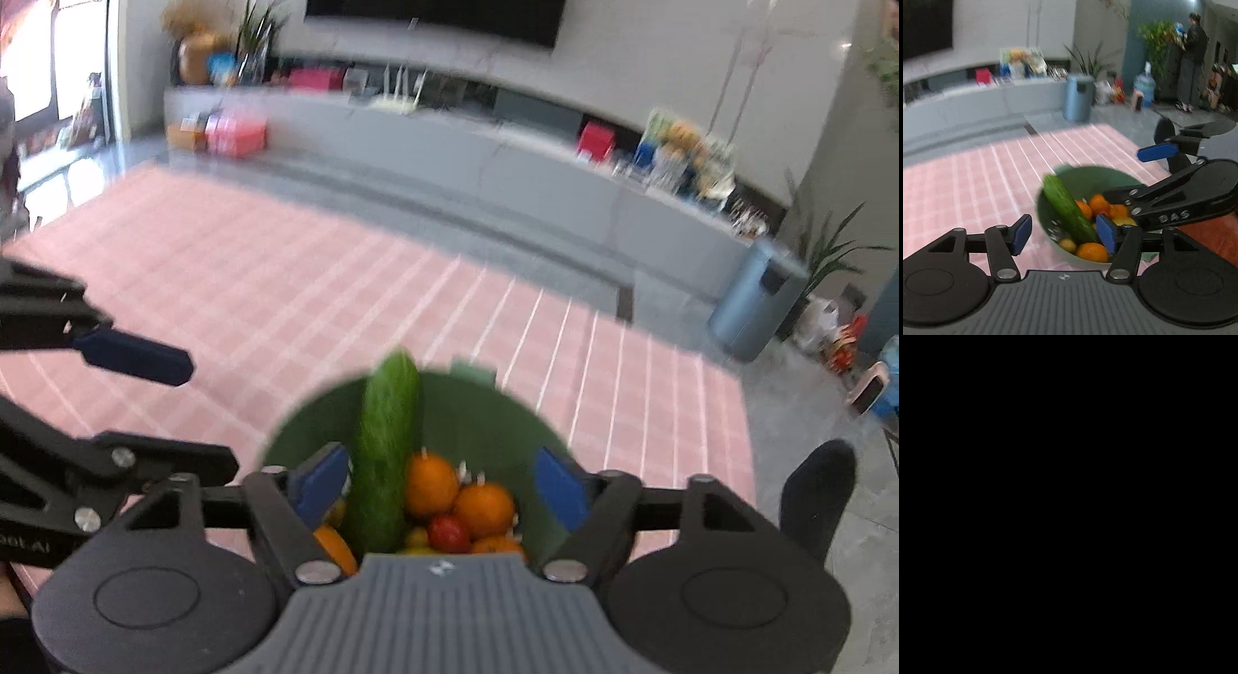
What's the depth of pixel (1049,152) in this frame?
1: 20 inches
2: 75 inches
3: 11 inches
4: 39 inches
1
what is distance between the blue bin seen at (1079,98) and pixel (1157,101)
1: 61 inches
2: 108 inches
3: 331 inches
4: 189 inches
1
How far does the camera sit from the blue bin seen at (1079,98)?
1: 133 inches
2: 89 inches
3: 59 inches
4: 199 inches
3
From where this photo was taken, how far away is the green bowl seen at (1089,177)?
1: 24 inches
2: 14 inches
2
